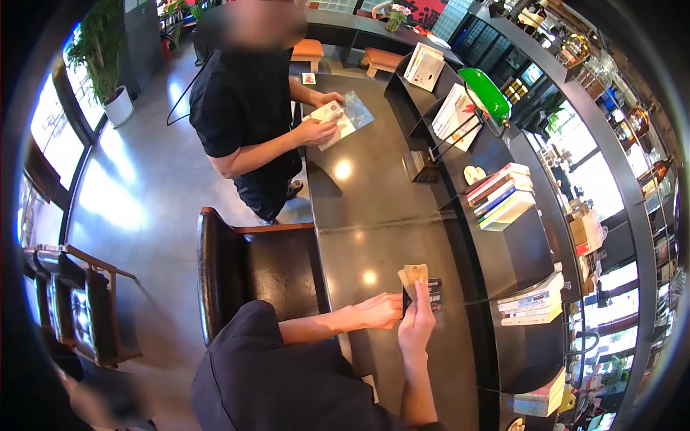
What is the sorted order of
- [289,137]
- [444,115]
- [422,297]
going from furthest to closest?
[444,115] > [289,137] > [422,297]

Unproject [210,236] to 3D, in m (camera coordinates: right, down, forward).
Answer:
(-0.463, 0.061, 0.593)

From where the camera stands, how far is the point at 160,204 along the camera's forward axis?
126.3 centimetres

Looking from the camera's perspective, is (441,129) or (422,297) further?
(441,129)

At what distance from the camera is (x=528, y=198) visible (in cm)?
63.5

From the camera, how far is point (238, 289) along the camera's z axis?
65.1cm

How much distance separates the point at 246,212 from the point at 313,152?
1055 millimetres

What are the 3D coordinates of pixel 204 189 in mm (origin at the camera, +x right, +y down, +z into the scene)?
(-1288, -242, 1549)

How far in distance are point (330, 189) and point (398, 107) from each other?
28.73 inches

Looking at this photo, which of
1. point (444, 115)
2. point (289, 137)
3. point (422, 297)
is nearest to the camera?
point (422, 297)

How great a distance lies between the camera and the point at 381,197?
92.2 cm

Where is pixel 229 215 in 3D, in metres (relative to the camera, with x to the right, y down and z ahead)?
(-0.953, -0.013, 1.465)

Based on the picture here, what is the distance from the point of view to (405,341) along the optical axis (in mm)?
374

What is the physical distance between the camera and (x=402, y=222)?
82.1cm

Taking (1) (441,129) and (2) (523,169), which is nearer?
(2) (523,169)

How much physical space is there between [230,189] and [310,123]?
4.818ft

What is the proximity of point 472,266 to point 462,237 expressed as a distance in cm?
13.5

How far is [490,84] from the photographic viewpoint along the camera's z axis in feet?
1.652

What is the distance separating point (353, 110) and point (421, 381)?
0.789 meters

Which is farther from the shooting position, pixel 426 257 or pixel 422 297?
pixel 426 257

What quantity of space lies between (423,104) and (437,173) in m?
0.408

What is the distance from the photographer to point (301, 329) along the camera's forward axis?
40.3 centimetres

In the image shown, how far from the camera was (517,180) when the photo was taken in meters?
0.597
